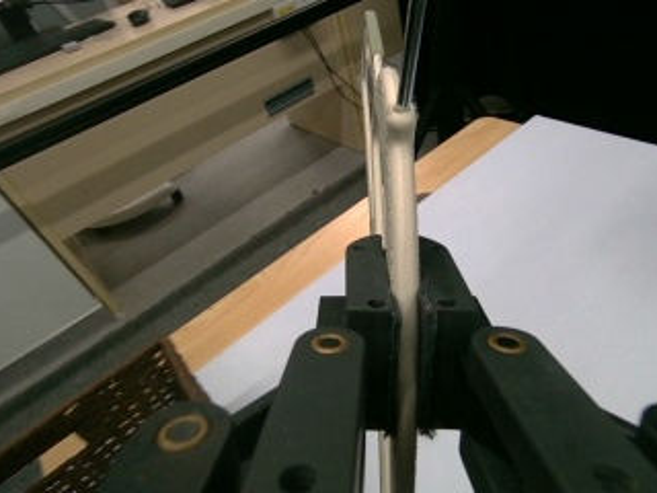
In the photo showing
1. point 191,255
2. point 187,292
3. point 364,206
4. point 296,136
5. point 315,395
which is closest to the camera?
point 315,395

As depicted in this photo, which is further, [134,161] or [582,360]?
[134,161]

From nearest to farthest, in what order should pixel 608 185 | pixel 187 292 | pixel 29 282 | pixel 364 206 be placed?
pixel 608 185 < pixel 364 206 < pixel 29 282 < pixel 187 292

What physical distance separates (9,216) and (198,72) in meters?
0.656

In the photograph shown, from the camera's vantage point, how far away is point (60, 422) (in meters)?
0.343

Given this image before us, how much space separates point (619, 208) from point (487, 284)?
7.57 inches

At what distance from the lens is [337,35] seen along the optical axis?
1585mm

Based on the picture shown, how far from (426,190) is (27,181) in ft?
3.713

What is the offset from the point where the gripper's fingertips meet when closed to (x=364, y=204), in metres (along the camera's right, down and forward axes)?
(0.040, -0.070, 0.550)

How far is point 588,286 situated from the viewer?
0.439 m

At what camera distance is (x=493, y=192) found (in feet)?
1.912

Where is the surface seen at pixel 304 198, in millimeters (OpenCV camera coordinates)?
(-90, -189, 1758)

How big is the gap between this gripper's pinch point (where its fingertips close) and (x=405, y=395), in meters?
0.038

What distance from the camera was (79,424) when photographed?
354mm

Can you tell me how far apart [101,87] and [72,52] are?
0.154 m

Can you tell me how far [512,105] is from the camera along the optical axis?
137.3cm

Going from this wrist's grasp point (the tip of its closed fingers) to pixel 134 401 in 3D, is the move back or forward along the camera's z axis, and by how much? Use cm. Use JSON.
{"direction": "forward", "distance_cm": 26.3}

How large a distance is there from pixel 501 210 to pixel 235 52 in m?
0.803

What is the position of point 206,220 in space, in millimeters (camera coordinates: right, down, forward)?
(-487, -103, 1808)

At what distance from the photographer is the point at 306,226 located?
5.339 feet

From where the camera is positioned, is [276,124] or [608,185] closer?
[608,185]

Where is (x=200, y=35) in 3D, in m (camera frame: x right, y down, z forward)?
(-0.369, -0.608, 1.297)

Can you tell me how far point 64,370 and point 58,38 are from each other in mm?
995

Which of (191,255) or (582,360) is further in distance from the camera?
(191,255)

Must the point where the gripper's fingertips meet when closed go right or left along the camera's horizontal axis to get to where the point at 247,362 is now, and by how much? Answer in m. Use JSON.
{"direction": "left", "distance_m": 0.100}

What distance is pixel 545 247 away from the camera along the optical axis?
0.491m

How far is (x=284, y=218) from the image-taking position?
1692mm
